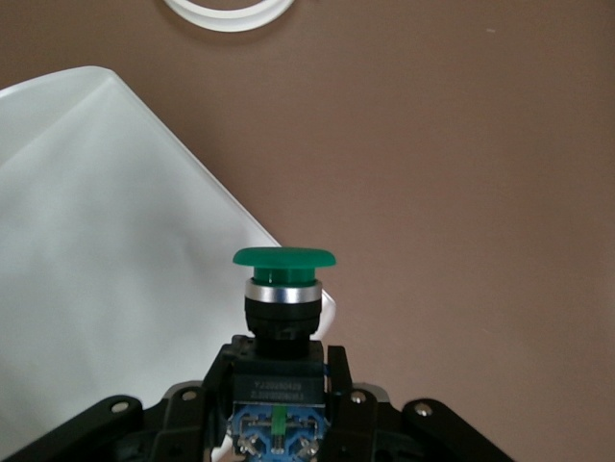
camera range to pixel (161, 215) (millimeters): 292
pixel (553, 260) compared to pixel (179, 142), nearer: pixel (179, 142)
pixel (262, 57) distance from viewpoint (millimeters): 376
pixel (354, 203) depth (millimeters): 379
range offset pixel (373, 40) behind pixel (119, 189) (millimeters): 101
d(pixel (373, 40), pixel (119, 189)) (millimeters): 291
